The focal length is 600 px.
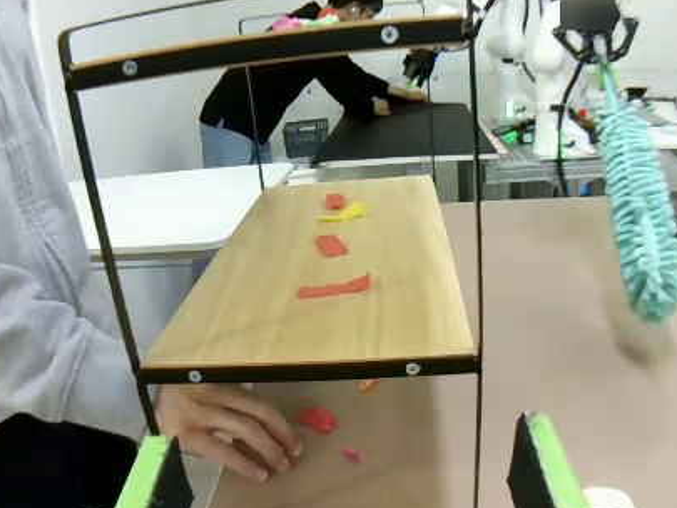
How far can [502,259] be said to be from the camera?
2.750ft

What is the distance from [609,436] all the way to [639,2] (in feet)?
11.07

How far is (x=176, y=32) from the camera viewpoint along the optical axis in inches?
111.96

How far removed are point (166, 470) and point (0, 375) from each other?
319mm

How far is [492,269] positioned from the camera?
0.81 m

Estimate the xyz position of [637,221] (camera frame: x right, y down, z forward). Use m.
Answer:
(0.300, -0.035, 0.556)

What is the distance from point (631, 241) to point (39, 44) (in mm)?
1763

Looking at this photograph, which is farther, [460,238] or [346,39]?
[460,238]

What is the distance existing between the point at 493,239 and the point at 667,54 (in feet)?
9.89

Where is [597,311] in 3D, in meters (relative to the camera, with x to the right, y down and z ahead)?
(0.306, 0.065, 0.667)

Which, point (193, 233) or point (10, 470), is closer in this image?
point (10, 470)

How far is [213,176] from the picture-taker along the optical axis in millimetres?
1554

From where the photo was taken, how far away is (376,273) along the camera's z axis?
443mm

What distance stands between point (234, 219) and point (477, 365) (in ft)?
2.88

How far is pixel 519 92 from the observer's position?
2.47 m

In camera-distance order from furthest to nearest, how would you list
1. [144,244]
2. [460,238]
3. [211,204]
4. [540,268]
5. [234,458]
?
1. [211,204]
2. [144,244]
3. [460,238]
4. [540,268]
5. [234,458]

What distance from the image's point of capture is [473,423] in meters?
0.51

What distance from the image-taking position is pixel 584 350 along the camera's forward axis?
23.51 inches

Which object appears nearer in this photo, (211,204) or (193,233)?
(193,233)

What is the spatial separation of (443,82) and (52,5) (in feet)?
6.82

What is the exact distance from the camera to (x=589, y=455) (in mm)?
451

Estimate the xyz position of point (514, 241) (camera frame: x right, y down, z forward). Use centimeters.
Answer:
(26.7, -2.0, 89.3)

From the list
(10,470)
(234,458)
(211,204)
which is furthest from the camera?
(211,204)
